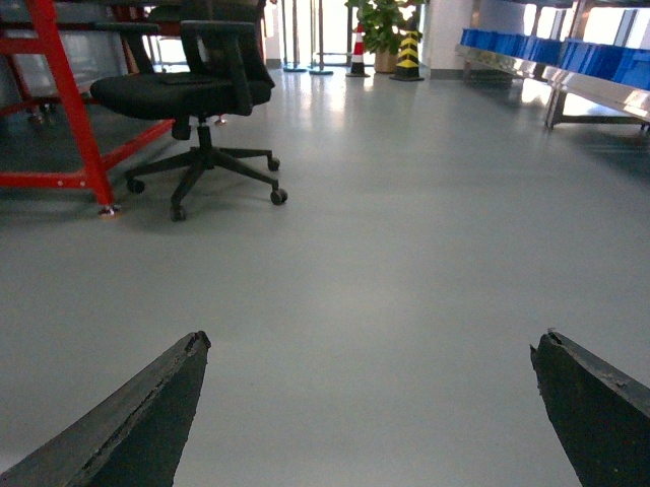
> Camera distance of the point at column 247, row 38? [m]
1.380 metres
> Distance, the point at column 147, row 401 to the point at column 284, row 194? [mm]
1510 millimetres
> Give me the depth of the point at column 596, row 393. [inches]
3.1 inches
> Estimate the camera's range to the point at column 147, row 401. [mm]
74 millimetres
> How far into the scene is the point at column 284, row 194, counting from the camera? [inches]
61.3 inches
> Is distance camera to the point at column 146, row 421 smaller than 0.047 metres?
nope
